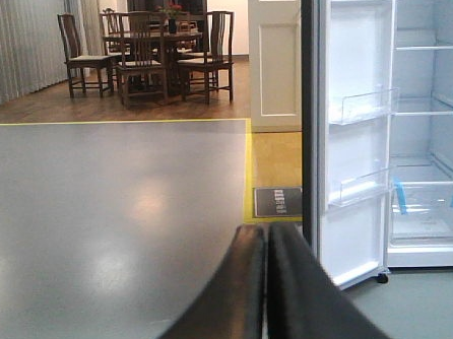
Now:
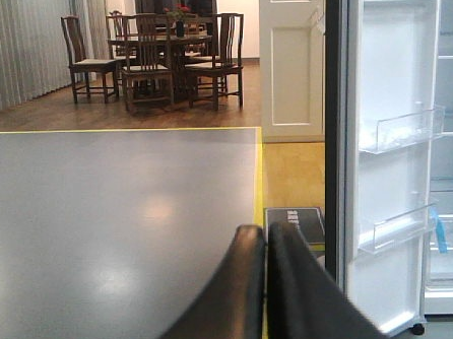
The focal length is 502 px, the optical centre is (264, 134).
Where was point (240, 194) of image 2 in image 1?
[231, 176]
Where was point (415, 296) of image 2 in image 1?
[379, 249]
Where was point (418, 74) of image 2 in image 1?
[379, 61]
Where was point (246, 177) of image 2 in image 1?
[236, 161]
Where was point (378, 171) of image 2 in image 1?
[345, 141]
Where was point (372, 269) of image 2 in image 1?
[341, 223]
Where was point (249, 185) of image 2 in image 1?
[239, 168]
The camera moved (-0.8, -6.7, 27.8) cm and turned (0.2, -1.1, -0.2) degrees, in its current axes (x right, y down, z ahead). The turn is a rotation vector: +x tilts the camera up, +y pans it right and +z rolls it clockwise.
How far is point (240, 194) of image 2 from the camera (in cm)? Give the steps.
Same point in image 1: (231, 176)
Lens distortion: small
Without the rotation = (231, 176) rotated by (-0.2, 1.1, 0.2) degrees = (241, 178)
Parallax in y = 178 - 194 = -16 px
Pixels from centre = 178 - 134 = 44 px
Depth = (focal length * move down - pixels from centre * move ahead) / parallax = (502 * (-6.7) - 44 * 27.8) / (-16) = (-3363.4 - 1223.2) / (-16) = -4586.6 / (-16) = 286.7 cm
